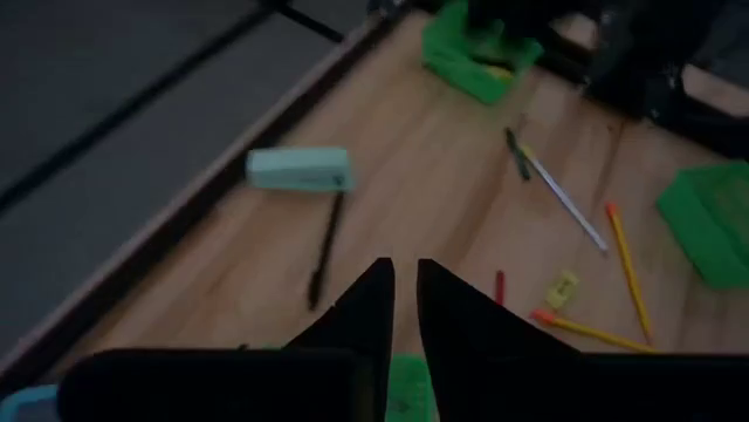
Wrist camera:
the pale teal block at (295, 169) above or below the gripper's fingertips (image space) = above
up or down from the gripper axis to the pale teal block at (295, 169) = down
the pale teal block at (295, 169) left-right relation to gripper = left
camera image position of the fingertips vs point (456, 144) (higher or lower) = lower
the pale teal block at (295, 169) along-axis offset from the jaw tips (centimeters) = 31.6
